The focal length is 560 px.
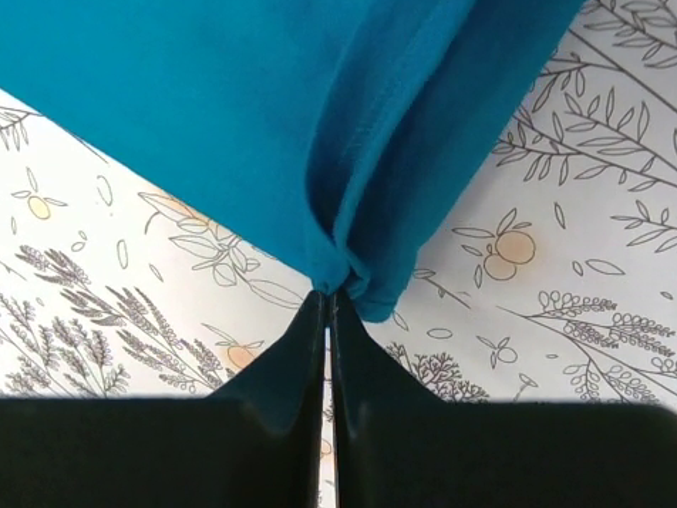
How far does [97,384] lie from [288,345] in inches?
6.83

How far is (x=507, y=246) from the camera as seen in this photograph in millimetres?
145

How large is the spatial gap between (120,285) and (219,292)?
0.042 meters

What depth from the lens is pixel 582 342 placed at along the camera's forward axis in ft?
0.502

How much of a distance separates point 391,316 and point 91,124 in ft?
0.353

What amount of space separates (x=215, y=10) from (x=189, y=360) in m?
0.130

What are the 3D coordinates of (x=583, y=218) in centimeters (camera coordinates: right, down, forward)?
(5.9, -0.9, 13.4)

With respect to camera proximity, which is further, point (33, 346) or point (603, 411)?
point (33, 346)

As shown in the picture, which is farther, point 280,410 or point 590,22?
point 590,22

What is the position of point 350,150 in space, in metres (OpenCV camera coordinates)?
(0.003, -0.026, 0.140)

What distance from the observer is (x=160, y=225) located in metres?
0.181

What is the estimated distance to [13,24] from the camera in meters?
0.155

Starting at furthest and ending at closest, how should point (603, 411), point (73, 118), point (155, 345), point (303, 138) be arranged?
point (155, 345), point (73, 118), point (303, 138), point (603, 411)

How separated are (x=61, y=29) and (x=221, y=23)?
5.0cm

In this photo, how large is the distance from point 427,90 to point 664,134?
0.052 metres

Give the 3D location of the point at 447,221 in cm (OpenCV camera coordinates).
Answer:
(2.8, -0.9, 14.6)

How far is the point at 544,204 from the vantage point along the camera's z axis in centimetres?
13.6

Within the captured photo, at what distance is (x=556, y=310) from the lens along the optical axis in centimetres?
15.0

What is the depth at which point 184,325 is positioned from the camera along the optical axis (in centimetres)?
20.4

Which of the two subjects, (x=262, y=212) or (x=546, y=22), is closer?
(x=546, y=22)

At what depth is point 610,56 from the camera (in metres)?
0.114

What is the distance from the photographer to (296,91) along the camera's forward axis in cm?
13.9

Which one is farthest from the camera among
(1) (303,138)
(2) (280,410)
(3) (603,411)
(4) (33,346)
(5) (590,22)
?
(4) (33,346)
